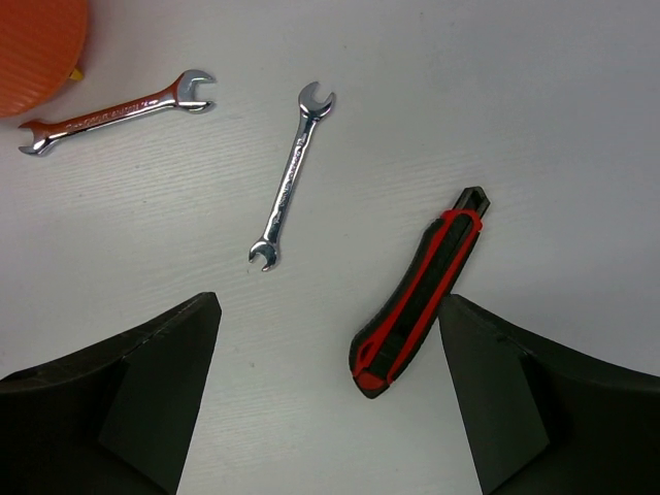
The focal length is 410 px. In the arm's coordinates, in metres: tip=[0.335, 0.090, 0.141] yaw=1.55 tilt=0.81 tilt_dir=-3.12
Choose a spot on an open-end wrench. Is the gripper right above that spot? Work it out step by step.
Open-end wrench: pixel (177, 97)
Spot straight below the gripper: (339, 265)
Error right in the image ≈ -0.112 m
Error up in the image ≈ 0.119 m
Image right, in the arm's axes = (cos(yaw), sin(yaw)) = (cos(1.55), sin(1.55)) = (0.021, 1.000)
Image up, in the arm's axes = (-sin(yaw), cos(yaw)) = (-1.000, 0.021)
Move = error right · image right + error up · image up = -0.112 · (0.021, 1.000) + 0.119 · (-1.000, 0.021) = (-0.121, -0.110) m
New position = tip + move = (0.335, 0.090) + (-0.121, -0.110) = (0.214, -0.020) m
Length of the move = √((-0.121)² + (-0.110)²) = 0.164 m
Lined up (within 0.02 m)? 0.164 ≥ 0.02, so no
